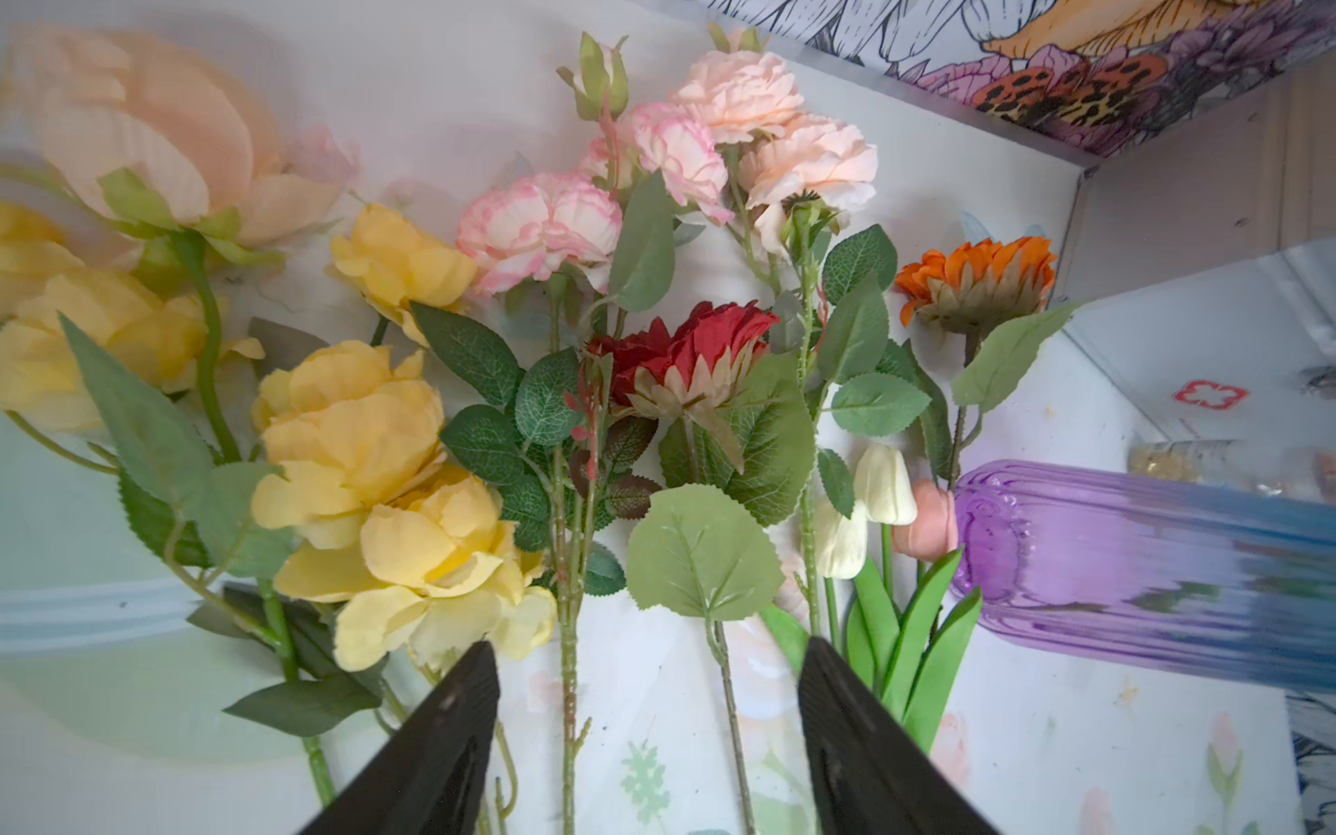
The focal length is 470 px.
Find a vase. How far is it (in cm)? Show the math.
Pixel: (1156, 565)
Endpoints: (1135, 665), (1162, 481)
Size in the image = √((1162 - 1135)² + (665 - 481)²) = 186 px
Physical size ≈ 8.6 cm
Depth = focal length × physical size / size in the image = 470 × 8.6 / 186 = 21.7 cm
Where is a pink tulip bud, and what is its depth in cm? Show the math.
Pixel: (929, 520)
Endpoints: (917, 559), (945, 489)
Size in the image = √((945 - 917)² + (559 - 489)²) = 75 px
Physical size ≈ 4.1 cm
Depth = focal length × physical size / size in the image = 470 × 4.1 / 75 = 25.7 cm
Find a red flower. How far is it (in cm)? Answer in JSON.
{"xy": [680, 362], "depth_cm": 18.7}
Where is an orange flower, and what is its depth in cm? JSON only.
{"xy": [975, 282], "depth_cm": 27.3}
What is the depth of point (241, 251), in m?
0.169
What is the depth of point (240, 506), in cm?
13.5
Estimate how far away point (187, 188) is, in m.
0.150
